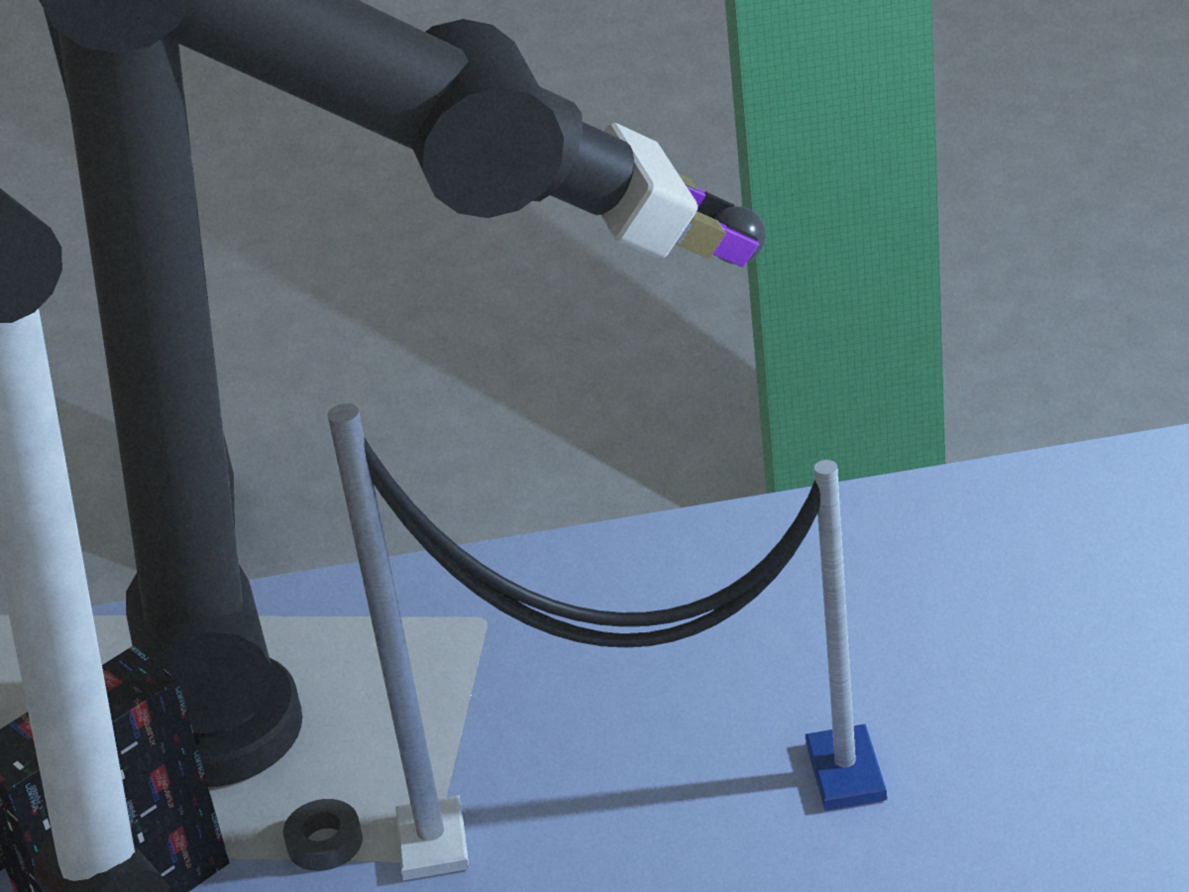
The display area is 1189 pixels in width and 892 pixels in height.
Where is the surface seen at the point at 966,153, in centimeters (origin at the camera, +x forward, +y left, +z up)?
(434.2, -64.1, 50.5)

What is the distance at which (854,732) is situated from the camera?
6.780ft

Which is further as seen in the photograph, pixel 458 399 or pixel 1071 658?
pixel 458 399

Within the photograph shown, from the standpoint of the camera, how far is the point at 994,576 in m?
2.23

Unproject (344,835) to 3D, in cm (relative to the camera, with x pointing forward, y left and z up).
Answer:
(203.1, 20.2, -31.3)

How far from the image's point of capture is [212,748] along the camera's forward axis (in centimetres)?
210.5

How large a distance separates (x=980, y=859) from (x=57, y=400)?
2.41 meters

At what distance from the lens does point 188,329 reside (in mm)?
1894

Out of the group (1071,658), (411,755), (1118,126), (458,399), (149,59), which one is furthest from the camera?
(1118,126)

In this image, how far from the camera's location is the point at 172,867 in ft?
6.56

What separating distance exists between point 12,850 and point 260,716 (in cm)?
27.7

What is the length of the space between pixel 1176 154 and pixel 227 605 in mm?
2634

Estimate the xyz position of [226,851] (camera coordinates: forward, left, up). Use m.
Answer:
(2.037, 0.298, -0.328)

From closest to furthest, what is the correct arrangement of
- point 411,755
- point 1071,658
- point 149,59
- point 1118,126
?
1. point 149,59
2. point 411,755
3. point 1071,658
4. point 1118,126

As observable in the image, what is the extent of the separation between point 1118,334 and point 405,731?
2.18 metres

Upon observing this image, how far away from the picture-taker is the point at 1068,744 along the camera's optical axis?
2.05 meters

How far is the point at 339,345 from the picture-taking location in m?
4.08

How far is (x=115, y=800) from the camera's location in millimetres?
1729

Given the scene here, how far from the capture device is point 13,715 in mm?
2218

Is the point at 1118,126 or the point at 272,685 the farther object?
the point at 1118,126

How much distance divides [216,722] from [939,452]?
158.5cm

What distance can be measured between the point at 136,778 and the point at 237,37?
57.6cm
